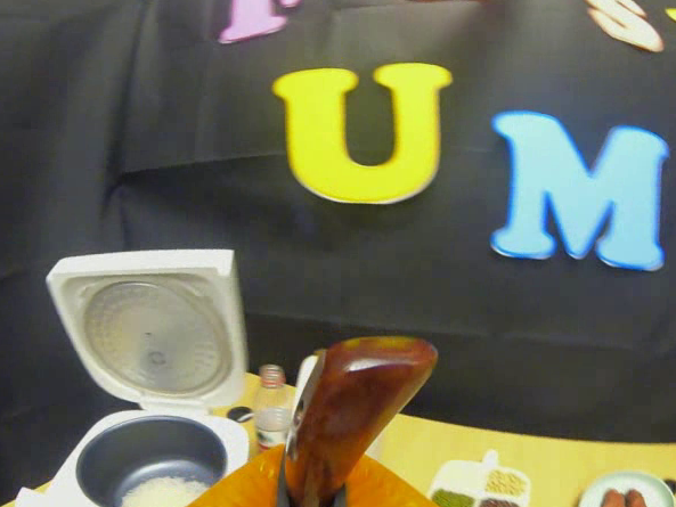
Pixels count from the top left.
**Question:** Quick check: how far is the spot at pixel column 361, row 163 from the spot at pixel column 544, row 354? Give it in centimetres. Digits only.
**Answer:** 54.2

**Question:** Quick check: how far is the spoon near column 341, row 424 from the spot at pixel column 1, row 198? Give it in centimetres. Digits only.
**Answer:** 103.9

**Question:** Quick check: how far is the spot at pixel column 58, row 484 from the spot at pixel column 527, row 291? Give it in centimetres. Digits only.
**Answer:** 77.9

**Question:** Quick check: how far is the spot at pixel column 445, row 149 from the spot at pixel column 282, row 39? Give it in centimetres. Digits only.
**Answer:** 43.6

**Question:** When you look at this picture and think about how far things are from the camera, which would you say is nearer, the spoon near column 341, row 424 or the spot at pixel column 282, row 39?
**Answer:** spoon near column 341, row 424

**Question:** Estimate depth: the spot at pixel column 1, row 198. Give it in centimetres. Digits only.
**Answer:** 62.7

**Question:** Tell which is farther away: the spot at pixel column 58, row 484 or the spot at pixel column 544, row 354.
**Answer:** spot at pixel column 544, row 354

